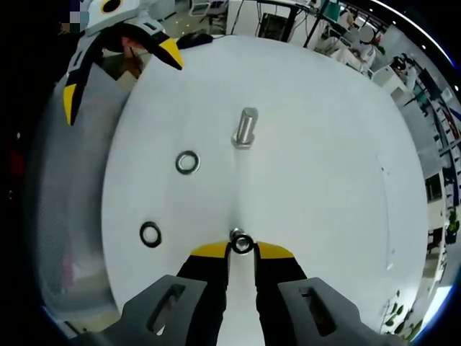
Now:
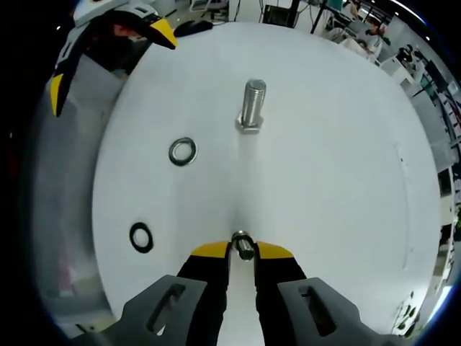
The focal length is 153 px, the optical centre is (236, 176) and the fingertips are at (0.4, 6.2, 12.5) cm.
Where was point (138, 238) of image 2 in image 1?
[148, 235]
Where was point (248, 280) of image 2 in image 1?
[248, 280]
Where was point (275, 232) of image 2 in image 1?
[266, 232]
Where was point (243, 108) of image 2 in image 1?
[239, 128]
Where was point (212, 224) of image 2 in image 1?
[212, 224]
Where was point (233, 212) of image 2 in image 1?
[231, 215]
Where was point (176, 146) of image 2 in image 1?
[182, 158]
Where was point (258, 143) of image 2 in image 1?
[250, 157]
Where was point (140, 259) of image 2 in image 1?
[148, 254]
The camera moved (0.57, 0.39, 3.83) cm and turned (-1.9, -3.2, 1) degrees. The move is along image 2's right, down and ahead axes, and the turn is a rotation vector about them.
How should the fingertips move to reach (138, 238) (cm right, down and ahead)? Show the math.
Match in image 1: (148, 235)
Lens distortion: too large to triangulate
Depth ≈ 14.0 cm
Right of the camera ≈ -11.3 cm
Down from the camera ≈ 7.2 cm
From the fingertips = (right, down, depth) - fingertips = (-11.3, 7.2, 14.0) - (0.4, 6.2, 12.5) = (-11.7, 1.0, 1.5) cm
Between the fingers? no
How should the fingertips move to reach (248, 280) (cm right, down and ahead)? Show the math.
Match in image 1: (248, 280)
Lens distortion: too large to triangulate
Depth ≈ 13.4 cm
Right of the camera ≈ 1.3 cm
Down from the camera ≈ 11.0 cm
From the fingertips = (right, down, depth) - fingertips = (1.3, 11.0, 13.4) - (0.4, 6.2, 12.5) = (0.9, 4.8, 0.9) cm
Between the fingers? no
